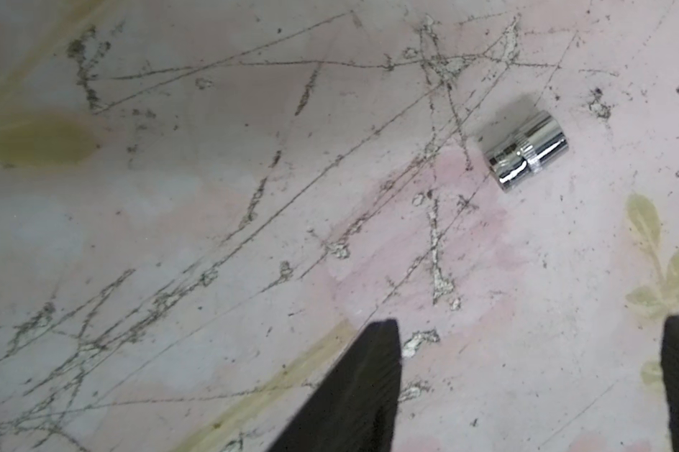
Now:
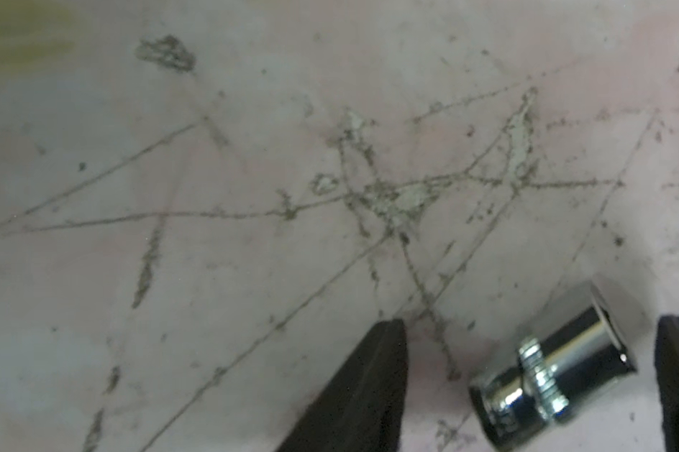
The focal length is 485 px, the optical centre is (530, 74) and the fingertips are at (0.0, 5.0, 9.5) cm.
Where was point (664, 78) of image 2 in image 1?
[581, 15]
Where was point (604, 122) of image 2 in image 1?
[552, 34]
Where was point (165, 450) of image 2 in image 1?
[300, 205]
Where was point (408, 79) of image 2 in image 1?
[458, 2]
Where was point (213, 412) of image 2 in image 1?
[332, 183]
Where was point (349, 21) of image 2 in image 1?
out of view
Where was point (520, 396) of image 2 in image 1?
[514, 156]
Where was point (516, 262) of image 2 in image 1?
[506, 105]
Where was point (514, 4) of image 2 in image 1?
out of view
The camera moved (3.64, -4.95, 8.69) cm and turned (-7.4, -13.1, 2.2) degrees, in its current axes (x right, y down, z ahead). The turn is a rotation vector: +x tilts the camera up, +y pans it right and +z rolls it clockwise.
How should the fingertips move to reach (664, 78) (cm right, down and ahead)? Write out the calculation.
Same point in image 1: (581, 15)
Lens distortion: small
Without the rotation = (581, 15) rotated by (7.4, 13.1, -2.2) degrees = (697, -59)
Parallax in y = -59 - 78 = -137 px
Pixels from centre = -59 - 74 = -133 px
Depth = (focal length · move down - pixels from centre · move ahead) / parallax = (485 · (-4.95) - (-133) · 8.69) / (-137) = (-2400.75 - (-1155.77)) / (-137) = -1244.98 / (-137) = 9.1 cm
Right of the camera = (x - centre x) · depth / focal length = (664 - 530) · 9.1 / 485 = 2.5 cm
Down from the camera = (y - centre y) · depth / focal length = (78 - 74) · 9.1 / 485 = 0.1 cm
From the fingertips = (right, down, depth) - fingertips = (2.5, 0.1, 9.1) - (0.0, 5.0, 9.5) = (2.5, -4.9, -0.4) cm
Is that point where the fingertips would close? no
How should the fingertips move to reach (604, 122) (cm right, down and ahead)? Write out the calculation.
Same point in image 1: (552, 34)
Lens distortion: small
Without the rotation = (552, 34) rotated by (7.4, 13.1, -2.2) degrees = (665, -36)
Parallax in y = -36 - 122 = -158 px
Pixels from centre = -36 - 74 = -110 px
Depth = (focal length · move down - pixels from centre · move ahead) / parallax = (485 · (-4.95) - (-110) · 8.69) / (-158) = (-2400.75 - (-955.9)) / (-158) = -1444.85 / (-158) = 9.1 cm
Right of the camera = (x - centre x) · depth / focal length = (604 - 530) · 9.1 / 485 = 1.4 cm
Down from the camera = (y - centre y) · depth / focal length = (122 - 74) · 9.1 / 485 = 0.9 cm
From the fingertips = (right, down, depth) - fingertips = (1.4, 0.9, 9.1) - (0.0, 5.0, 9.5) = (1.4, -4.1, -0.4) cm
Is that point where the fingertips would close? no
